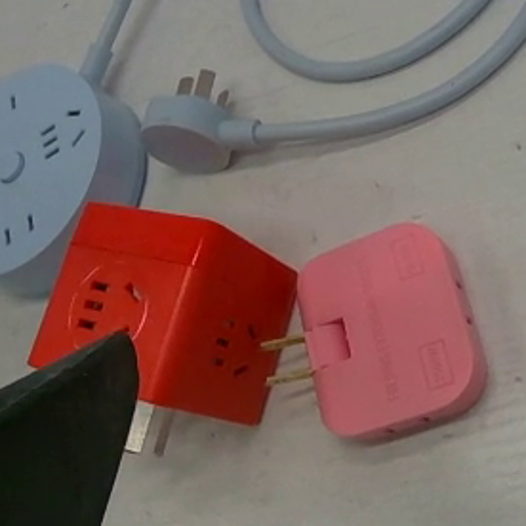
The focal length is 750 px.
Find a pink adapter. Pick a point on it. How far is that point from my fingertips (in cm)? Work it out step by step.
Where the fingertips would meet: at (334, 357), depth ≈ 14.9 cm
Pink adapter: at (389, 338), depth ≈ 24.0 cm
Forward = object depth - fingertip depth = 24.0 - 14.9 = 9.1 cm
Right of the fingertips ≈ 1.4 cm
Down from the fingertips ≈ 0.4 cm
Straight-line distance = √(forward² + right² + down²) = √(9.1² + 1.4² + 0.4²) = 9.2 cm
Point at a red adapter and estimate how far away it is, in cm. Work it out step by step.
Location: (182, 283)
Opposite edges: (61, 274), (263, 338)
Span in pixels = √((263 - 61)² + (338 - 274)²) = 212 px
Real span ≈ 7.0 cm
Distance from the camera = focal length · real span / span in pixels = 750 · 7.0 / 212 = 24.8 cm
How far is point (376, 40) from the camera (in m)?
0.30
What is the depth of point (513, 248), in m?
0.25
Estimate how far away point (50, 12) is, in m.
0.39
